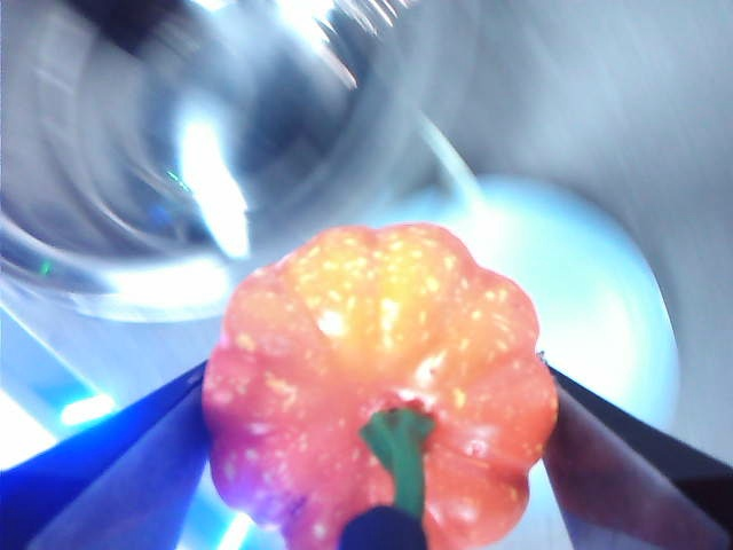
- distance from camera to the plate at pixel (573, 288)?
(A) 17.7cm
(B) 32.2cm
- (B) 32.2cm
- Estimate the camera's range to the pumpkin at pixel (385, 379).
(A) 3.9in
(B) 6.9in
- (A) 3.9in
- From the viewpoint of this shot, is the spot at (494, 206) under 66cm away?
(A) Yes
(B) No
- (A) Yes
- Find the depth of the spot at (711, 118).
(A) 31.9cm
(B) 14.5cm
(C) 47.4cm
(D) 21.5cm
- (A) 31.9cm
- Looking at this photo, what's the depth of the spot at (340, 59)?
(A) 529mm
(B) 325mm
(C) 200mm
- (B) 325mm
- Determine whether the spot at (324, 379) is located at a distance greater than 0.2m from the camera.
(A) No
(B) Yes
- (A) No
